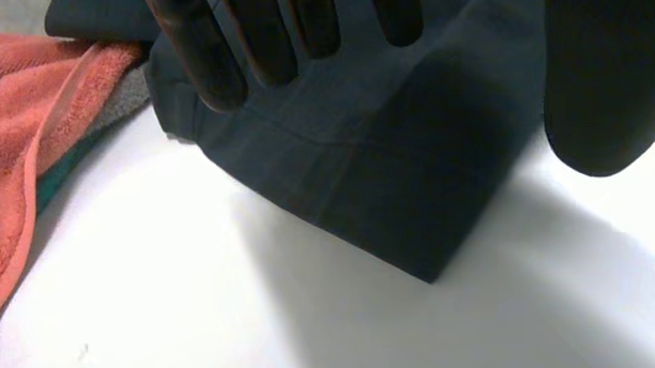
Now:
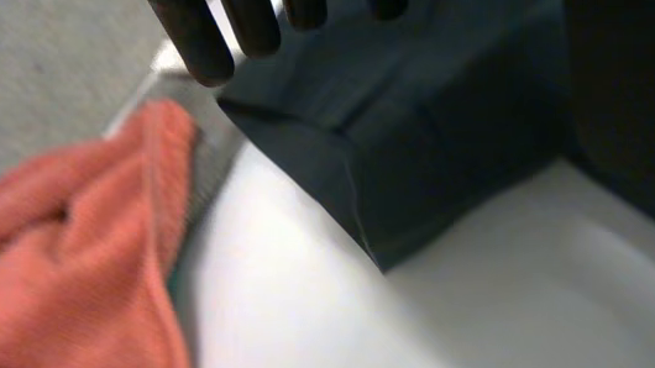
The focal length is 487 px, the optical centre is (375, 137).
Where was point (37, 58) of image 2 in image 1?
out of view
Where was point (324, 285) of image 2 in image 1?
[161, 203]
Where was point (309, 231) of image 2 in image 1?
[177, 161]
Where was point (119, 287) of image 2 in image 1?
[5, 158]
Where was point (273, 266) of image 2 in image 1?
[138, 181]
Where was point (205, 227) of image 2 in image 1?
[110, 141]
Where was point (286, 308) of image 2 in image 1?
[127, 214]
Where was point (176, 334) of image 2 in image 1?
[32, 209]
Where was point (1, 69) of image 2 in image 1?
out of view
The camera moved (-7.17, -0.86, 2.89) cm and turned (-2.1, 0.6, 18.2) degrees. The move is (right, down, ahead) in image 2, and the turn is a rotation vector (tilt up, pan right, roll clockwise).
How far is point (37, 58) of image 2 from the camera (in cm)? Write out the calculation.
Same point in image 1: out of view, so can't triangulate
Depth by eye ≈ 55.5 cm
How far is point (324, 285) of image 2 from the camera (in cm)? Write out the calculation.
Same point in image 1: (161, 203)
Lens distortion: small
Without the rotation = (161, 203) rotated by (2.1, -0.6, -18.2) degrees = (185, 250)
Disparity in x = 185 - 324 = -139 px
Pixels from centre = 185 - 375 = -190 px
Depth = (focal length * move right - pixels from centre * move ahead) / disparity = (487 * (-7.17) - (-190) * 2.89) / (-139) = (-3491.79 - (-549.1)) / (-139) = -2942.69 / (-139) = 21.2 cm
